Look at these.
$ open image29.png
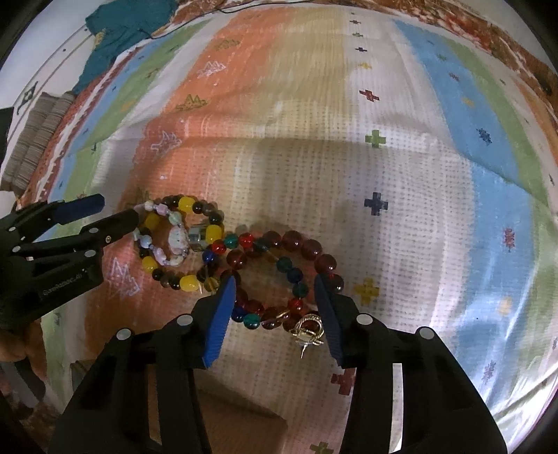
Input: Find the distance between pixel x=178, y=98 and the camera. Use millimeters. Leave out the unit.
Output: 201
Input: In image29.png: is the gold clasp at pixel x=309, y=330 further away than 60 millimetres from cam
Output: yes
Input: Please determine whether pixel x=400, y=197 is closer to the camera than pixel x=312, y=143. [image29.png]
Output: yes
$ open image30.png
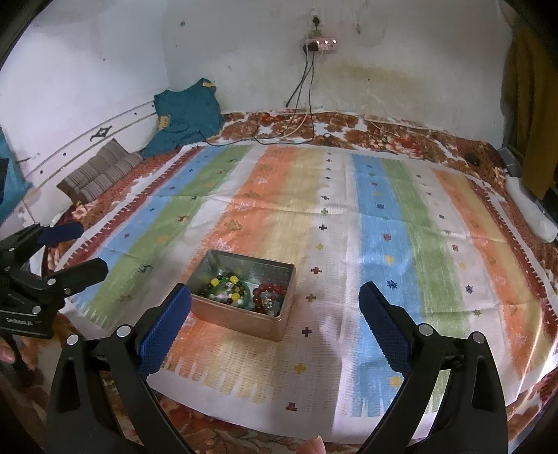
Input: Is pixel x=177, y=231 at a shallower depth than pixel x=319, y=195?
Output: yes
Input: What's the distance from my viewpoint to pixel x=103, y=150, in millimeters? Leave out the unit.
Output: 694
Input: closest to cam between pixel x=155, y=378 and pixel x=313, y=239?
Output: pixel x=155, y=378
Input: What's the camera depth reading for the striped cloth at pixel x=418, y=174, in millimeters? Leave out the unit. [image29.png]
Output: 128
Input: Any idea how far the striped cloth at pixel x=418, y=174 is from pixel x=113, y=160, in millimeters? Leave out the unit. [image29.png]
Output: 303
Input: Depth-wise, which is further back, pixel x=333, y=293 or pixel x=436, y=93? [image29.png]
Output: pixel x=436, y=93
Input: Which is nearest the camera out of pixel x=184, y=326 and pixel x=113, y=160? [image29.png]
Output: pixel x=184, y=326
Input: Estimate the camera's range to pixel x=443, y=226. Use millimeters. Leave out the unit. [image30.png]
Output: 422
